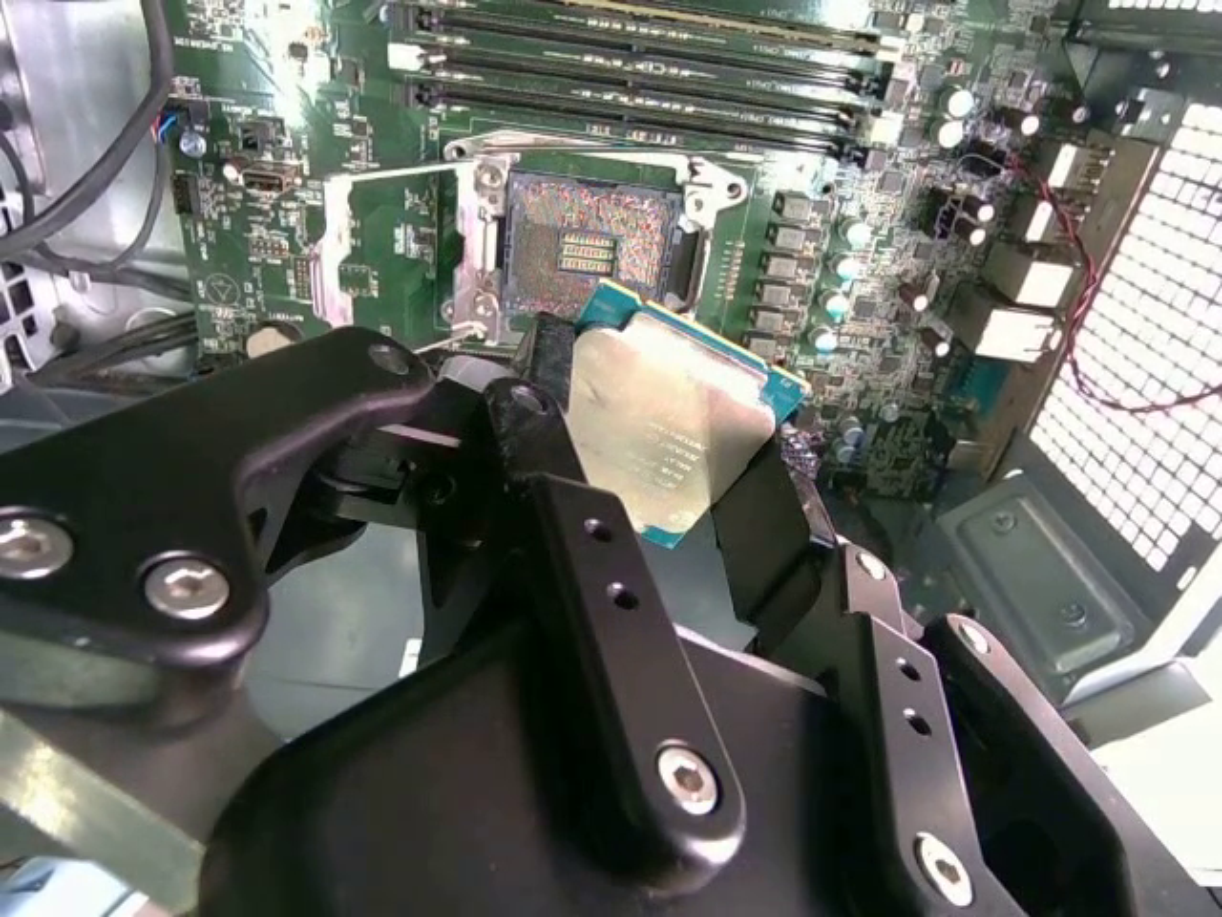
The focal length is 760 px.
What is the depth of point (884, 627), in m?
0.100
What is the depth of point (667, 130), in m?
0.247
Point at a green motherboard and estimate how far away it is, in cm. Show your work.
Location: (426, 172)
Opposite edges: (188, 248), (988, 248)
Size in pixels = 988 - 188 = 800 px
Actual size ~ 28.6 cm
Depth = focal length * actual size / size in pixels = 760 * 28.6 / 800 = 27.2 cm
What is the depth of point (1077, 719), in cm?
19.7
